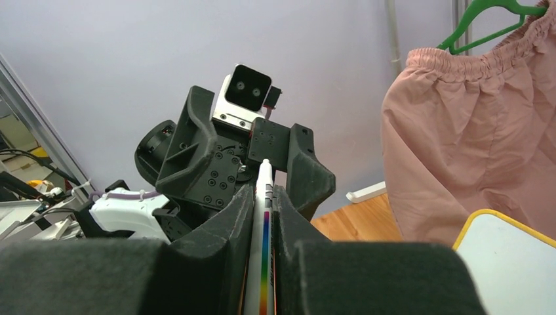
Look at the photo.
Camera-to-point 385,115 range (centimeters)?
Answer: 40.0 cm
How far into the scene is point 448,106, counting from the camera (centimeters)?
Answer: 41.9 cm
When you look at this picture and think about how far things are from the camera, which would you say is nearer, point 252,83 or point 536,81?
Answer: point 252,83
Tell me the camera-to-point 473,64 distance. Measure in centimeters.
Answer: 41.9 cm
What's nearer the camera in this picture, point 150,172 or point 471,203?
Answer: point 150,172
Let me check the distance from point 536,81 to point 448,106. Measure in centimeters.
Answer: 18.9 cm
